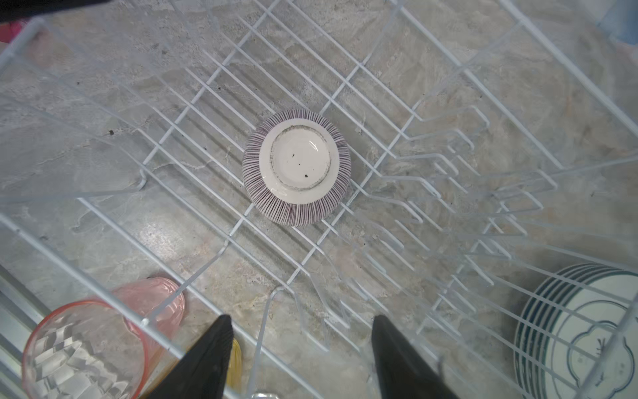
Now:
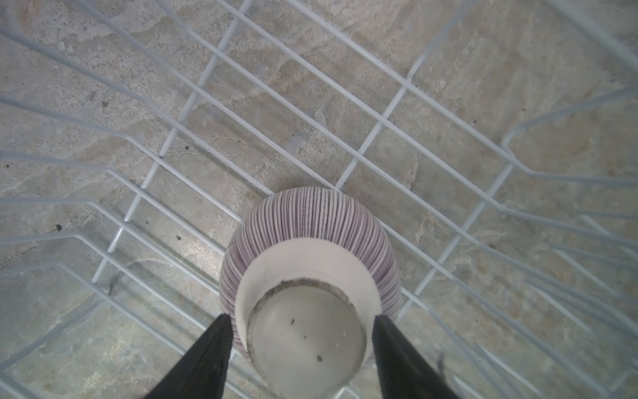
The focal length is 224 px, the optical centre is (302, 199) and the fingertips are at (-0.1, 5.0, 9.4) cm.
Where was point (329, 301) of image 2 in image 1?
[312, 142]
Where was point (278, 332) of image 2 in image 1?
[285, 157]
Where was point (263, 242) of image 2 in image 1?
[278, 121]
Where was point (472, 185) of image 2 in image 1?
[397, 128]
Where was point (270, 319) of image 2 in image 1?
[283, 148]
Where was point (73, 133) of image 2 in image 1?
[136, 68]
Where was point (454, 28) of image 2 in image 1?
[386, 44]
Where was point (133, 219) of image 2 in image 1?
[172, 133]
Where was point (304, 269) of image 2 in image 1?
[301, 123]
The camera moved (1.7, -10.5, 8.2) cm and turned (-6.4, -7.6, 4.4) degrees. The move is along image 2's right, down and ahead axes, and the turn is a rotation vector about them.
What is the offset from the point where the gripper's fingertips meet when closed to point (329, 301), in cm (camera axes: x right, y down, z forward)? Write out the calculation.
In image 1: (312, 142)
Lens distortion: small
With the camera's turn undone = (312, 142) rotated by (6.4, 7.6, -4.4) degrees = (337, 112)
Shift in y = 112 - 301 = -189 px
Pixels from centre = 112 - 199 = -87 px
Depth = (focal length * move down - pixels from centre * move ahead) / shift = (224 * (-10.5) - (-87) * 8.2) / (-189) = (-2352 - (-713.4)) / (-189) = -1638.6 / (-189) = 8.7 cm
Right of the camera: about 1.1 cm
Down from the camera: about 3.7 cm
Offset = (right, down, depth) - fingertips = (1.1, 3.7, 8.7) - (-0.1, 5.0, 9.4) = (1.2, -1.3, -0.7) cm
Would the fingertips close on that exact spot? maybe
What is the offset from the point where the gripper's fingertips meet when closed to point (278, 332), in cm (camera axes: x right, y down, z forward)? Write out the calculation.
In image 1: (285, 157)
Lens distortion: small
With the camera's turn undone = (285, 157) rotated by (6.4, 7.6, -4.4) degrees = (310, 131)
Shift in y = 131 - 332 = -201 px
Pixels from centre = 131 - 199 = -68 px
Depth = (focal length * move down - pixels from centre * move ahead) / shift = (224 * (-10.5) - (-68) * 8.2) / (-201) = (-2352 - (-557.6)) / (-201) = -1794.4 / (-201) = 8.9 cm
Right of the camera: about -0.9 cm
Down from the camera: about 5.0 cm
Offset = (right, down, depth) - fingertips = (-0.9, 5.0, 8.9) - (-0.1, 5.0, 9.4) = (-0.8, 0.0, -0.5) cm
Would the fingertips close on that exact spot? yes
